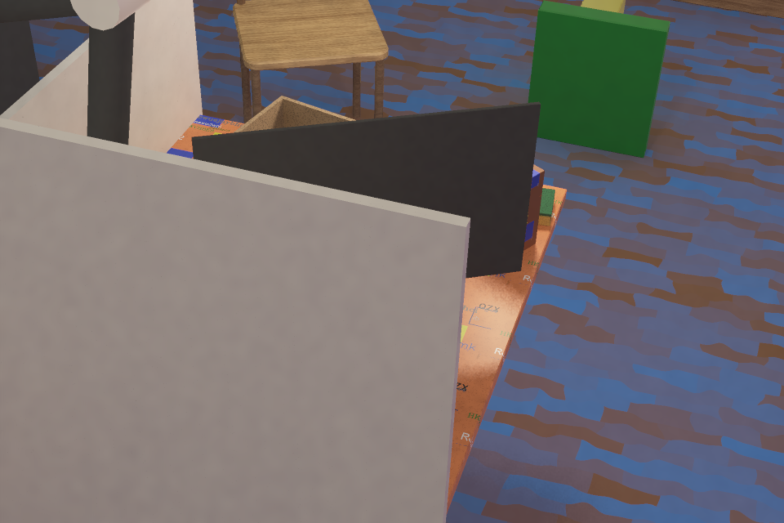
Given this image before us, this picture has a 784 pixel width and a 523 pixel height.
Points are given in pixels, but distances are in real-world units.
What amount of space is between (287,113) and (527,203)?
2.224 feet

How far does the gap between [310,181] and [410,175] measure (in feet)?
0.551

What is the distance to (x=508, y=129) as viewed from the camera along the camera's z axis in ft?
6.450

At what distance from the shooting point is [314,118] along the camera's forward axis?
98.13 inches

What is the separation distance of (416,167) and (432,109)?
229.1 cm

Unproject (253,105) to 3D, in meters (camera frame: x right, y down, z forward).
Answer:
(-0.421, -0.476, 3.620)

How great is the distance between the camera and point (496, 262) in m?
2.141

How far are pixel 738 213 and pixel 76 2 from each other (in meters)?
2.541

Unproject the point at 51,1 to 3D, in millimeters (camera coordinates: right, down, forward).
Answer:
(-524, -401, 1834)

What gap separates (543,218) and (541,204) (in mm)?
34

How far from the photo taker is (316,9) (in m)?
3.804

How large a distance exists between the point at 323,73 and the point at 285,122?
1.907 m

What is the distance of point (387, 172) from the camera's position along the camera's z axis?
77.28 inches

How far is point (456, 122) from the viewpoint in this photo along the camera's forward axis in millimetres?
1934

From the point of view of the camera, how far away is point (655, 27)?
12.239 feet

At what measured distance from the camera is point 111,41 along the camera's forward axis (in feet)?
6.018

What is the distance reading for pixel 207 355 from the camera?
5.757 feet

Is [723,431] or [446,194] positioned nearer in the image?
[446,194]

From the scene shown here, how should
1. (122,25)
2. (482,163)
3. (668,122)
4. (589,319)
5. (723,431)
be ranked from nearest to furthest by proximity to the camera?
(122,25) → (482,163) → (723,431) → (589,319) → (668,122)

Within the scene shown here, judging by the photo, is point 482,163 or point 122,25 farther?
point 482,163

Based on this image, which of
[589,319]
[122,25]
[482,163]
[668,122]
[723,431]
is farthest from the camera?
[668,122]

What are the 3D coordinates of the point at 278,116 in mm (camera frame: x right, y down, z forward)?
(-240, -307, 2520)

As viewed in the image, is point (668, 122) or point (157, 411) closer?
point (157, 411)
